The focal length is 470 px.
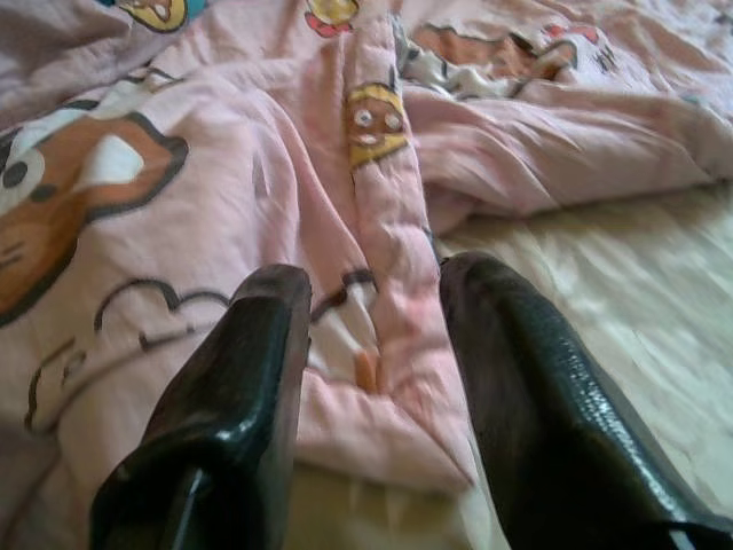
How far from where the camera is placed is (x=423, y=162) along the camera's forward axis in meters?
0.30

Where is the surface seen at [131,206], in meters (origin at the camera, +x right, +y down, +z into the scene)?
(-0.109, -0.030, 0.214)

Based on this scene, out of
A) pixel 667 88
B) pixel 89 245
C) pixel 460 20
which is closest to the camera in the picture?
pixel 89 245

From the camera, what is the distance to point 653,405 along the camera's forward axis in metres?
0.25

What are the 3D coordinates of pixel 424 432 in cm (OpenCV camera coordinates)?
(2.9, 7.6, 21.4)

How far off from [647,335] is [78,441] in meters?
0.31

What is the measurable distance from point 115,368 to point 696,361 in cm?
31.4

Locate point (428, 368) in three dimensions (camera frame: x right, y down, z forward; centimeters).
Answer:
(3.4, 5.0, 23.5)

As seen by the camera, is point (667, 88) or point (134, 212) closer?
point (134, 212)

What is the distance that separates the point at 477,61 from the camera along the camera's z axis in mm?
465

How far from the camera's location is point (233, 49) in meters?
0.42

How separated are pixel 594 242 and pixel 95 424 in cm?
32.4

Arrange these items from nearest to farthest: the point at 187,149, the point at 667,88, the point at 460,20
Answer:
the point at 187,149 → the point at 667,88 → the point at 460,20

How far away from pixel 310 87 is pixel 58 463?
28.9 centimetres

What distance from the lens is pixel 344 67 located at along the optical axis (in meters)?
0.35

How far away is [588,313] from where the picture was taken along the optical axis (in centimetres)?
29.0

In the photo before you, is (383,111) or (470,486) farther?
(383,111)

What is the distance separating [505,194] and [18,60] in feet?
1.27

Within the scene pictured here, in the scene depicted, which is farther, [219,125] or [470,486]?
[219,125]

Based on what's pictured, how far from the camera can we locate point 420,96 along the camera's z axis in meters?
0.34

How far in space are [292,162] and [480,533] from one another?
22.8 centimetres

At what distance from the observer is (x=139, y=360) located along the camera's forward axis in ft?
0.59

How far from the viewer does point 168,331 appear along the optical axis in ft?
0.60
